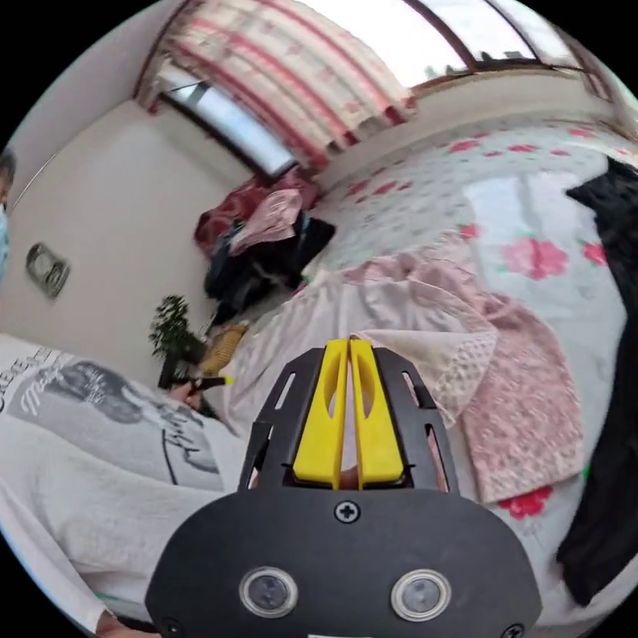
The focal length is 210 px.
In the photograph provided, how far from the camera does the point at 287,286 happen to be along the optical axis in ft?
2.81

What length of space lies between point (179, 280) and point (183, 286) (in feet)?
0.20

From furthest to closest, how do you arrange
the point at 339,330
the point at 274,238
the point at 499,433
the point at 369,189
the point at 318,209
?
the point at 318,209 > the point at 369,189 > the point at 274,238 > the point at 339,330 > the point at 499,433

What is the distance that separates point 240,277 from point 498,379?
1.00 metres

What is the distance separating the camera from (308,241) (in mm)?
826

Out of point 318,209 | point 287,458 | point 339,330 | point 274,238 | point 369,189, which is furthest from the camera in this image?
point 318,209

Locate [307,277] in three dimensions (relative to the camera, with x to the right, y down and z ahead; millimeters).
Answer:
(-47, -159, 835)

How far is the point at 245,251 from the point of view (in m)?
0.81

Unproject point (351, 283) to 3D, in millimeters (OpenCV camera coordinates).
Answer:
(89, -99, 586)

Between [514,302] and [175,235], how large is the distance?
1.99 metres

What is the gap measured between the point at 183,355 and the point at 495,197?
148.8 centimetres

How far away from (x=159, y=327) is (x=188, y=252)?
73.8 centimetres

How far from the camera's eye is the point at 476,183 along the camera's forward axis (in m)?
0.50

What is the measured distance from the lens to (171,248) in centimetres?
143.4

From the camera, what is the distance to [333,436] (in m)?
0.06

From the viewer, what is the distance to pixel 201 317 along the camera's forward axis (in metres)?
1.57

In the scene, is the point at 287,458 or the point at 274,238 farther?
the point at 274,238

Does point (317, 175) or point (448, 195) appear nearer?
point (448, 195)

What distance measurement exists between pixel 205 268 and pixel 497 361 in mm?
1895

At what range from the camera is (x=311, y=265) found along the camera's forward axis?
33.45 inches

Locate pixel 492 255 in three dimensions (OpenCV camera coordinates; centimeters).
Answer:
(33.8, -13.7, 33.3)

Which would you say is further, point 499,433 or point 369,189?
point 369,189

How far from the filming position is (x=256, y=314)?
0.98 m
